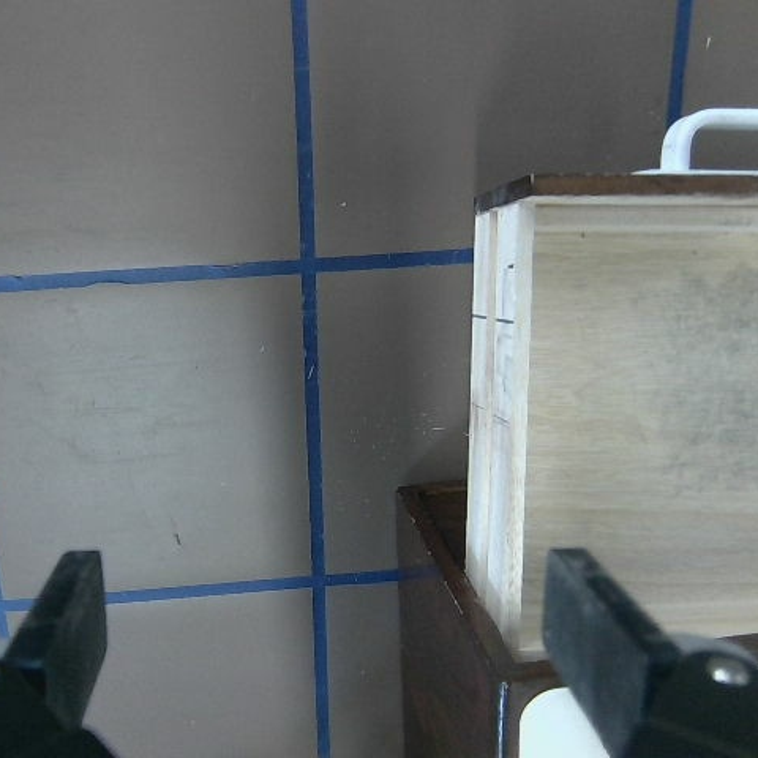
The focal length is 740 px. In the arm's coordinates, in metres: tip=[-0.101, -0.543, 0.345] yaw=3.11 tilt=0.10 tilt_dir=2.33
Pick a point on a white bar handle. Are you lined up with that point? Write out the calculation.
White bar handle: at (735, 119)
Where the gripper would land: (262, 295)
Offset right in the picture ≈ 0.219 m
Offset up in the picture ≈ 0.099 m
Picture right, in the arm's axes = (cos(yaw), sin(yaw)) = (cos(3.11), sin(3.11)) = (-1.000, 0.032)
Picture up, in the arm's axes = (-sin(yaw), cos(yaw)) = (-0.032, -1.000)
Move = offset right × picture right + offset up × picture up = 0.219 × (-1.000, 0.032) + 0.099 × (-0.032, -1.000) = (-0.222, -0.092) m
Goal = tip + move = (-0.101, -0.543) + (-0.222, -0.092) = (-0.323, -0.635) m
Length of the move = √((-0.222)² + (-0.092)²) = 0.240 m
Lined up (within 0.02 m)? 0.240 ≥ 0.02, so no
